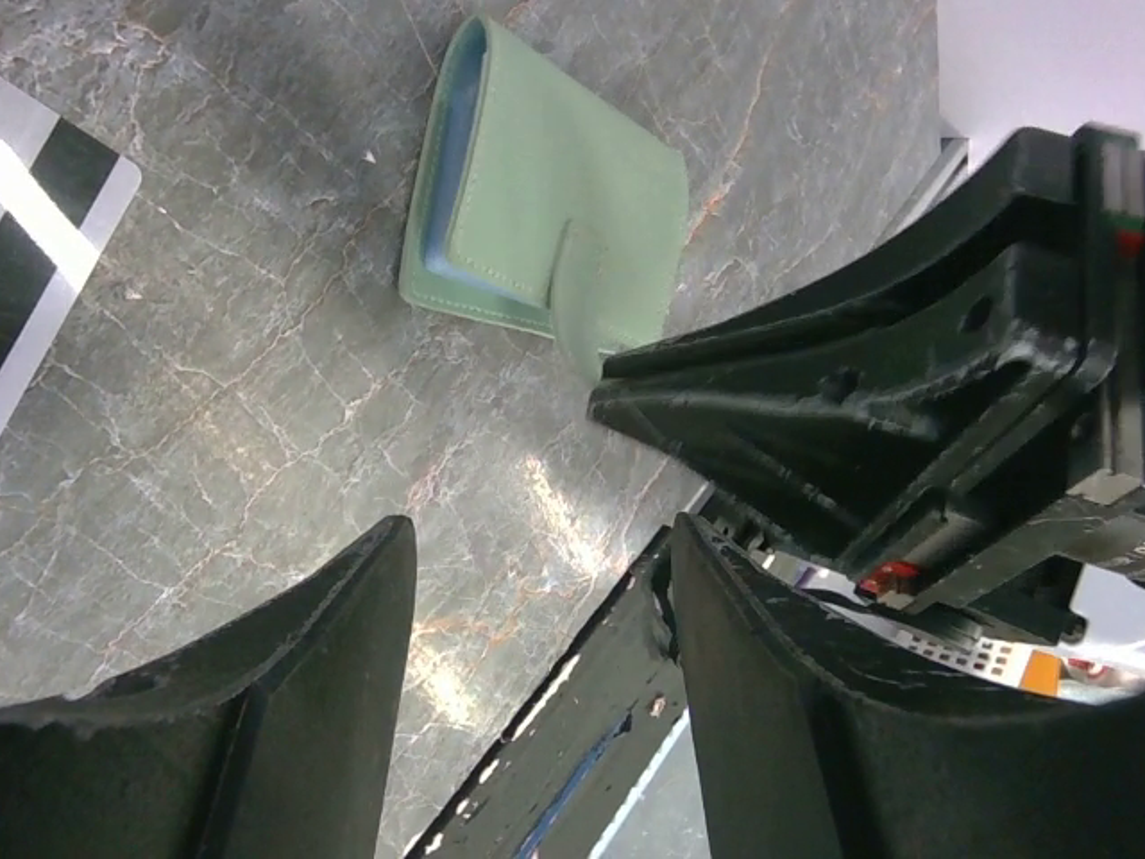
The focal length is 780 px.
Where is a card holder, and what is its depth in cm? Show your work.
Location: (546, 219)
Edges: (499, 322), (594, 96)
Span in pixels = sqrt((594 - 499)**2 + (322 - 96)**2) = 245 px
True span ~ 7.6 cm
Distance = focal length * true span / span in pixels = 780 * 7.6 / 245 = 24.2 cm
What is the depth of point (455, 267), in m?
0.216
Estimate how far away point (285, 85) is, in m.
0.189
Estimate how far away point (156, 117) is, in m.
0.170
